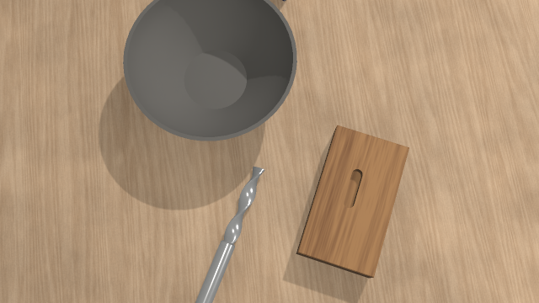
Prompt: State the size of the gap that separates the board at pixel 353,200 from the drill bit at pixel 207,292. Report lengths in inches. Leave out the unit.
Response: 1.4

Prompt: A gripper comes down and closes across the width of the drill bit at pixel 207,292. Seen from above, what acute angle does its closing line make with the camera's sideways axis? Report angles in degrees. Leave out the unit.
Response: 20

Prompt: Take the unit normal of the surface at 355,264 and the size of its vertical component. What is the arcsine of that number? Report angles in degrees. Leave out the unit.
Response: 90

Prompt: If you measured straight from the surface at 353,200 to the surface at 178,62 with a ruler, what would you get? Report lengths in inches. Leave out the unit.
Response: 5.9

